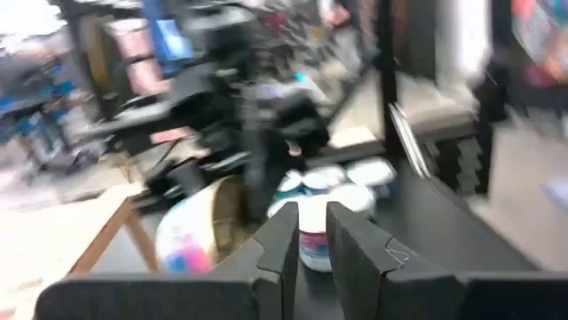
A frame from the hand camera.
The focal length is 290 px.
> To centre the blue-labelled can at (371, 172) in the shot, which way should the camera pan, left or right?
right
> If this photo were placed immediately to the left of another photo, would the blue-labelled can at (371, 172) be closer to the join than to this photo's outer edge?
yes
